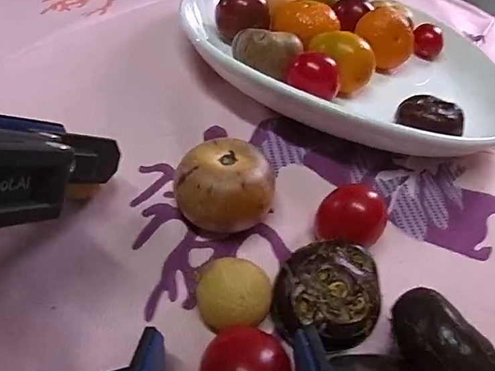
Question: Which half of the photo should I crop off to keep the part of the plate at (462, 74), right or left?
Answer: left

Question: After spinning the image half a turn, is the plate at (462, 74) on the right-hand side?
Answer: no

Question: In image coordinates where y increases downward, which object has the smaller y value: the small yellow fruit at (234, 290) or the red tomato at (245, 369)?
Answer: the small yellow fruit

